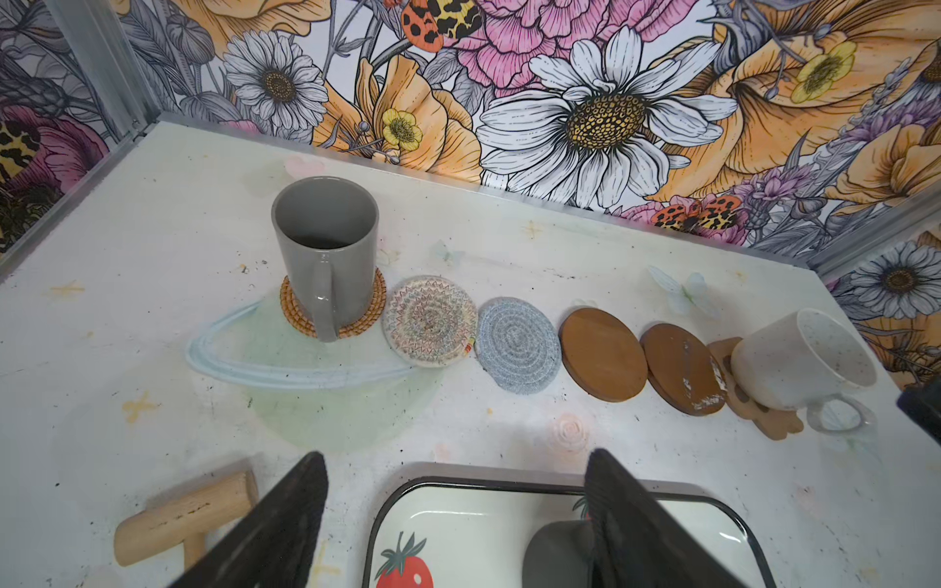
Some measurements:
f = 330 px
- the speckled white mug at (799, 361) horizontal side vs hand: Right.
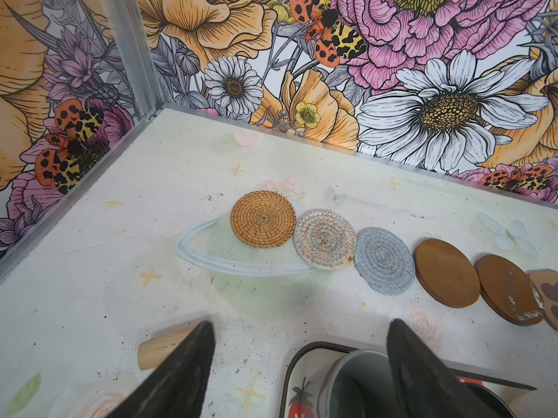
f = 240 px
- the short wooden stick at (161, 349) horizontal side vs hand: Left.
